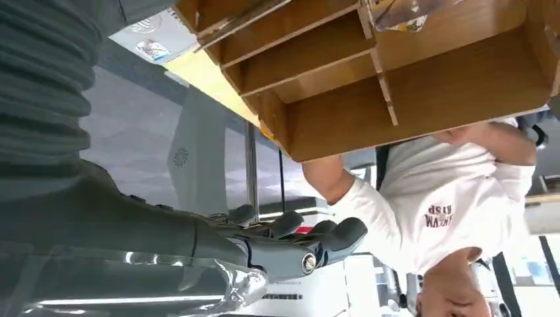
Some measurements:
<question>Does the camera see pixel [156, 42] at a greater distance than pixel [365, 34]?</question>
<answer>Yep</answer>
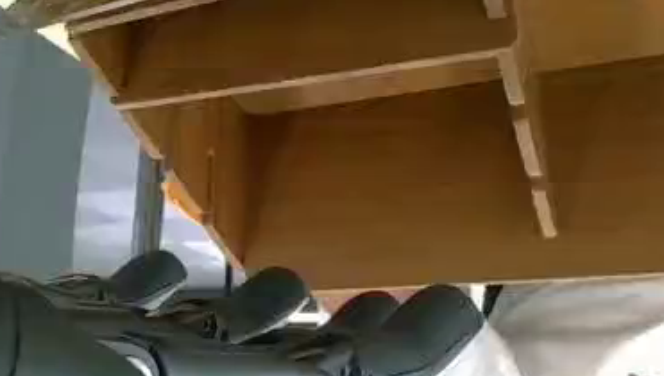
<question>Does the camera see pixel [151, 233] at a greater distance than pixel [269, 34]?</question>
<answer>Yep</answer>
